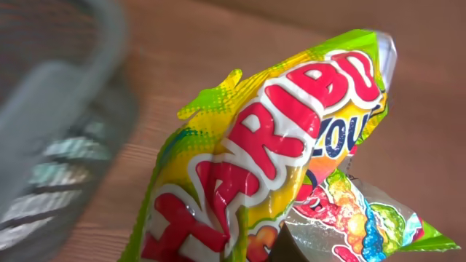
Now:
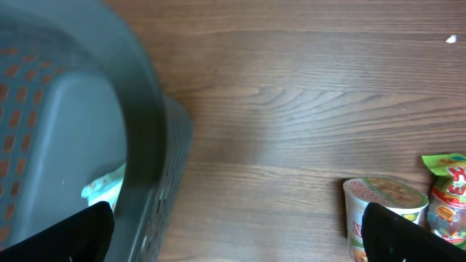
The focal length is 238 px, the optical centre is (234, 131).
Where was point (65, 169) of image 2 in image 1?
[5, 132]
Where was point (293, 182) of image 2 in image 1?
hidden
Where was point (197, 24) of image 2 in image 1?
[149, 47]
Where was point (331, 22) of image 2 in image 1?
[240, 62]
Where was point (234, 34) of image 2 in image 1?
[173, 58]
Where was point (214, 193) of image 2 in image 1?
[136, 172]
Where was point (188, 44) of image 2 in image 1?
[139, 59]
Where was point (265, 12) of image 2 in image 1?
[197, 48]
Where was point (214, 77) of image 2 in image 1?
[154, 83]
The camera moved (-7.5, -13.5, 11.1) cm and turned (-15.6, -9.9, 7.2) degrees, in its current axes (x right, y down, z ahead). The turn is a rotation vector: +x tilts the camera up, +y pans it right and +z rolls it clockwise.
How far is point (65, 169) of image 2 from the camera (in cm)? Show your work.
Same point in image 1: (5, 132)
Lens distortion: small
With the camera's turn undone = (5, 132) rotated by (15.6, 9.9, -7.2) degrees = (68, 94)
Parallax in y = 94 − 169 = -75 px
Pixels from centre = 94 − 131 = -37 px
Depth = (focal length × move down − pixels from centre × move ahead) ÷ parallax = (238 × (-13.5) − (-37) × 11.1) ÷ (-75) = (-3213 − (-410.7)) ÷ (-75) = -2802.3 ÷ (-75) = 37.4 cm
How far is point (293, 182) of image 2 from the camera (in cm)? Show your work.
Same point in image 1: hidden, so can't triangulate
Depth by eye ≈ 37.6 cm
